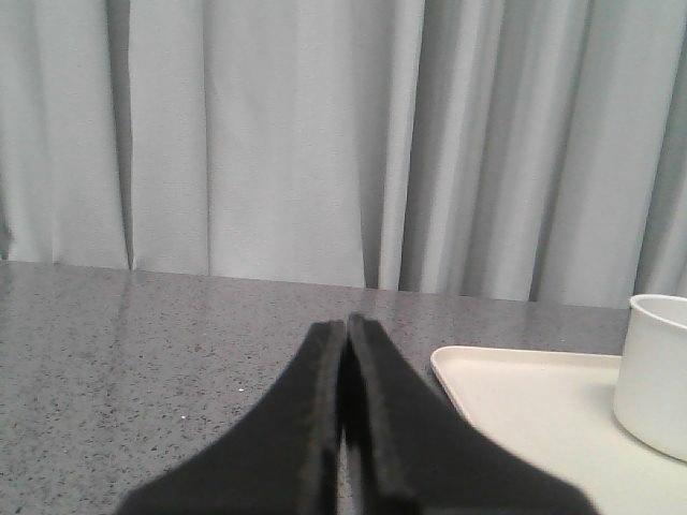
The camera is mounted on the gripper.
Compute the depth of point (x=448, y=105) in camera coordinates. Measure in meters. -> 0.638 m.
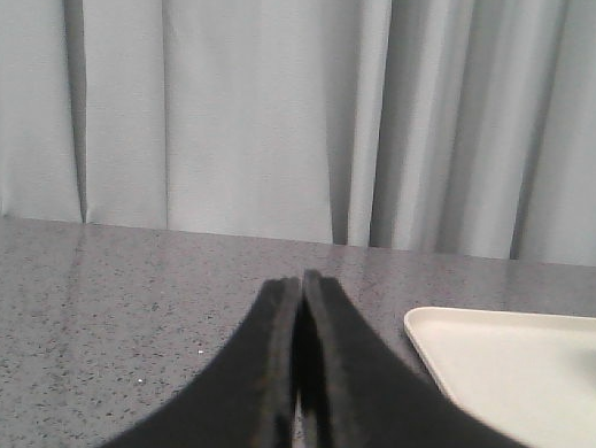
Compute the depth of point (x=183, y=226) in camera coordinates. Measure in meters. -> 0.645 m.
